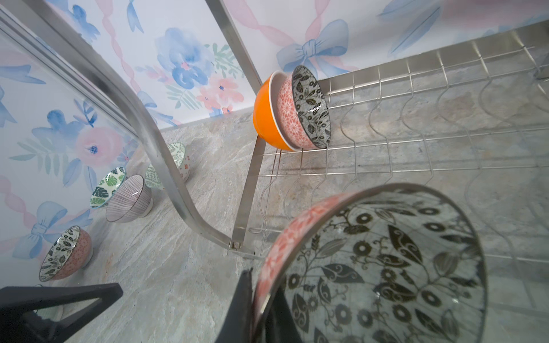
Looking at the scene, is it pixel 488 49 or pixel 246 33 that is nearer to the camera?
pixel 488 49

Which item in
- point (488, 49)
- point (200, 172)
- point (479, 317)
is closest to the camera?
point (479, 317)

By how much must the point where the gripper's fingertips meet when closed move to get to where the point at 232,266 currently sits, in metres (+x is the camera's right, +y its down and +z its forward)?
(-0.041, 0.091, 0.211)

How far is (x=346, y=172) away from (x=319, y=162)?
0.163 feet

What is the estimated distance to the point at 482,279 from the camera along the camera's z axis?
8.9 cm

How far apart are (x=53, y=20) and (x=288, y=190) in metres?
0.301

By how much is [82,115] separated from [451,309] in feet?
2.931

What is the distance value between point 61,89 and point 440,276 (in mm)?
900

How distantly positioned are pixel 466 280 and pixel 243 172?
1.118 ft

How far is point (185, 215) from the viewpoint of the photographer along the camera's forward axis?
200 mm

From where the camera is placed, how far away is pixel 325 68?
0.415 meters

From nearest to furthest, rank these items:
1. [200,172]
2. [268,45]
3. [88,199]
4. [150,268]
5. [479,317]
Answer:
[479,317] → [150,268] → [268,45] → [200,172] → [88,199]

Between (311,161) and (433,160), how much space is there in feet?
0.539

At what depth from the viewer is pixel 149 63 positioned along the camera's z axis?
20.19 inches

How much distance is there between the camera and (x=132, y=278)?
38.6cm

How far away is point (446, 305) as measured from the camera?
0.318 ft

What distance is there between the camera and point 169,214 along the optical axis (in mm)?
436

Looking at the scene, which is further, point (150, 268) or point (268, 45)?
point (268, 45)

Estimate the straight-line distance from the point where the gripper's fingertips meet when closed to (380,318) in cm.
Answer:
8.1

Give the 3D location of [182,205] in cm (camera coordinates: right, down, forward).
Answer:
(-7.7, 3.2, 19.2)

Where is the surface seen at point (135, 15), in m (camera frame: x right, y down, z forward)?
(-0.268, -0.319, 0.418)

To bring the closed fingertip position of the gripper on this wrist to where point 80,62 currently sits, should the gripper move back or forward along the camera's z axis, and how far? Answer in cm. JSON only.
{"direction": "forward", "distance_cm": 3.3}

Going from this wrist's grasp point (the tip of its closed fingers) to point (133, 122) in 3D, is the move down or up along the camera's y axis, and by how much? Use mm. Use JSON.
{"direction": "up", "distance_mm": 88}

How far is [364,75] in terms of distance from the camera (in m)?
0.322

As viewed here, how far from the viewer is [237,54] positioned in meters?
0.309

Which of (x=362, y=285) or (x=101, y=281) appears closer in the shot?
(x=362, y=285)

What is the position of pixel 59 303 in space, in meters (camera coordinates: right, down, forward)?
(-0.159, 0.099, 0.152)
